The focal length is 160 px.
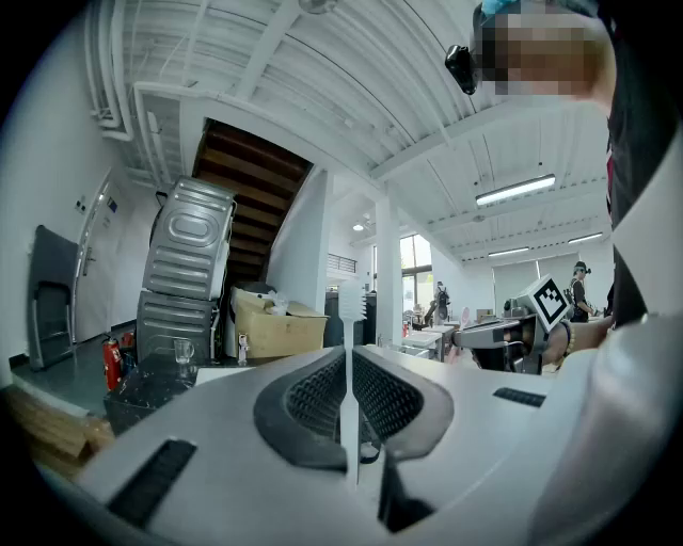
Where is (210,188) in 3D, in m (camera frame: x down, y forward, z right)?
(-0.605, 0.917, -0.984)

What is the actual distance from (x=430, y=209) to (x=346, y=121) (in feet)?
7.12

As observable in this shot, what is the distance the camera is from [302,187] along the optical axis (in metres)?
1.88

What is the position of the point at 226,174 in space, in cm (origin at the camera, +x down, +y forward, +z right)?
(-109.2, 144.2, -133.4)

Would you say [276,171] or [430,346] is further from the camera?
[430,346]

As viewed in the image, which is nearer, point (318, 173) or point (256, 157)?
point (256, 157)

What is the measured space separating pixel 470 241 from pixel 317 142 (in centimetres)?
462.0

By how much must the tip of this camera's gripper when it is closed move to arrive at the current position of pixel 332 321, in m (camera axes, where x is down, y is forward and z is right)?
(0.471, 1.461, -0.120)

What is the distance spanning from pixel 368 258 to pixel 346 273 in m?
0.80

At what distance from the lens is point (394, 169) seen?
5.482 feet

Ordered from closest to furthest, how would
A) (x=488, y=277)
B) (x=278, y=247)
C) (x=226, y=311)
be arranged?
(x=226, y=311)
(x=278, y=247)
(x=488, y=277)

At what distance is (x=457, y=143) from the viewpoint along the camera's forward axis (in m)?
1.12

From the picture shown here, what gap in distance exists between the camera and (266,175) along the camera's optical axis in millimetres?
1621

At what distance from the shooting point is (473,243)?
12.967 ft

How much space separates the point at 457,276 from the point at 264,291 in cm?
643.4

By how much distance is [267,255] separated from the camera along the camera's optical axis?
2456 mm

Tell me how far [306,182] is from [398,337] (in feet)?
7.33

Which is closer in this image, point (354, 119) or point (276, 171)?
point (354, 119)

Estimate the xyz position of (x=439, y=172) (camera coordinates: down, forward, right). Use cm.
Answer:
(-132.3, 179.8, 129.4)

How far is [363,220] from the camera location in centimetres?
356.5

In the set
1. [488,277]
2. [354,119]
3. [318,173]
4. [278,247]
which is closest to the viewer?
[354,119]

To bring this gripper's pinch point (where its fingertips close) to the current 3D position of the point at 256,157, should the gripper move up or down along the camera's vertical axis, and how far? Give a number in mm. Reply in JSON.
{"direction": "up", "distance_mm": 1286}

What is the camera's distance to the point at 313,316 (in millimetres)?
1076

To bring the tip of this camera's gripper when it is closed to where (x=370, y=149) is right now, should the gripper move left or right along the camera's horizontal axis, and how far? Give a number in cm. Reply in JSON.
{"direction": "right", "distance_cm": 31.1}

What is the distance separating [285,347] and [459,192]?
303.7 cm

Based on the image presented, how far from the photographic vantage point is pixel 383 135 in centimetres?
141.1

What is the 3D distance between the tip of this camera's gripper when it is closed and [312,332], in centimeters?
104.2
